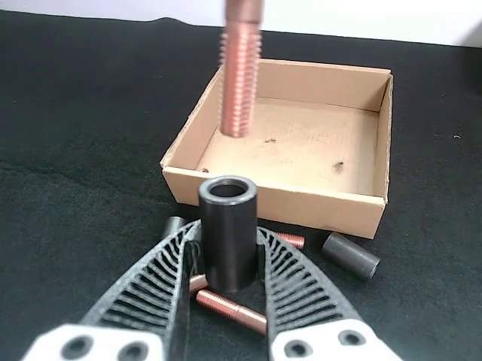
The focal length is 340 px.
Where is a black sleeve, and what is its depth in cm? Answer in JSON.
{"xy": [227, 214], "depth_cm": 11.2}
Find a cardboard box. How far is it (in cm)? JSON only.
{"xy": [301, 204], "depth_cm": 26.8}
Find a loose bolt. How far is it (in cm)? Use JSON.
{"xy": [230, 310], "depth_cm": 22.6}
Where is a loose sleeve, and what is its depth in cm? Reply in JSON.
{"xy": [352, 256], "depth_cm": 24.1}
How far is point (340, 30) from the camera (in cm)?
49.8
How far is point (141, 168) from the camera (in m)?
0.344
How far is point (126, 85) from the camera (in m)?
0.454
